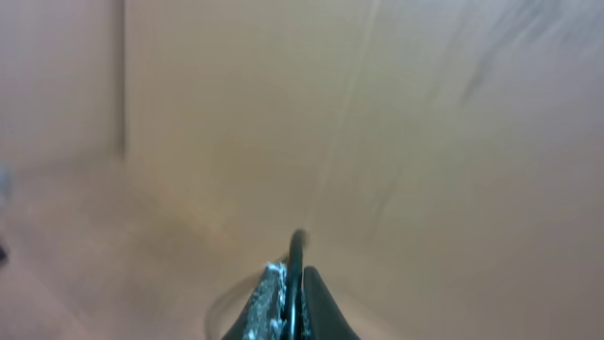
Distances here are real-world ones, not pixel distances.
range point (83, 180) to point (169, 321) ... 54.7 centimetres
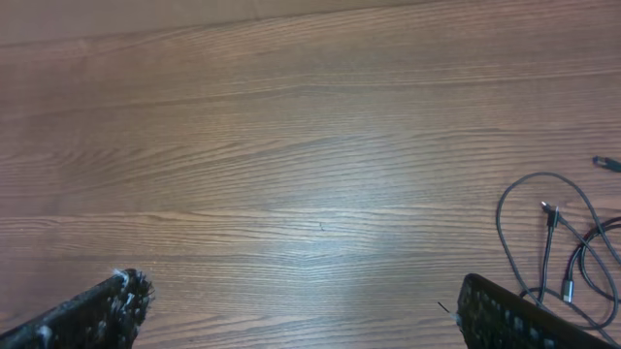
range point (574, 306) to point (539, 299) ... 4.5 centimetres
